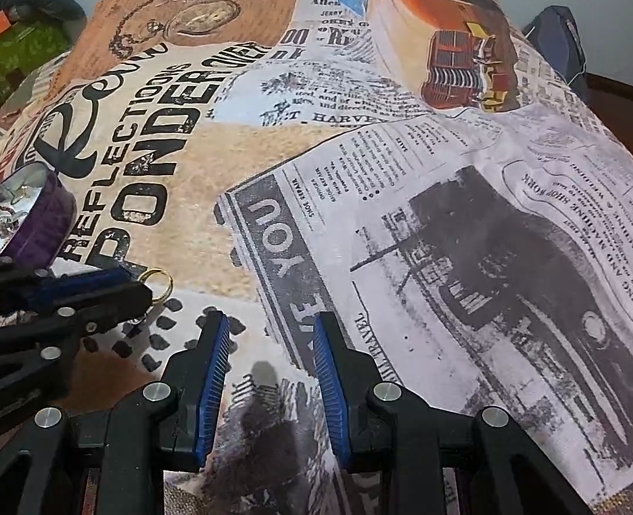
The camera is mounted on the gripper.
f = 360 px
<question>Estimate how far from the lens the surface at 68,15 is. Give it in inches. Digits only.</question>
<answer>43.0</answer>
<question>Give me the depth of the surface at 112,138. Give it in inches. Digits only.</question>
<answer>8.8</answer>
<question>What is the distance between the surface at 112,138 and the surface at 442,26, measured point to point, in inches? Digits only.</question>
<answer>17.3</answer>
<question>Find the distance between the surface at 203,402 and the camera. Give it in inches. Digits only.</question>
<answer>3.1</answer>
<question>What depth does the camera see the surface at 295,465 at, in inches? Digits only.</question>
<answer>5.1</answer>
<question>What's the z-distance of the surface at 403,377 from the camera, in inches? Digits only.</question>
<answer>5.5</answer>
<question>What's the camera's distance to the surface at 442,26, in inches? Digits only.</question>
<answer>15.9</answer>
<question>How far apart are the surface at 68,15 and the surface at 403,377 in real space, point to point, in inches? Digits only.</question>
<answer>74.5</answer>
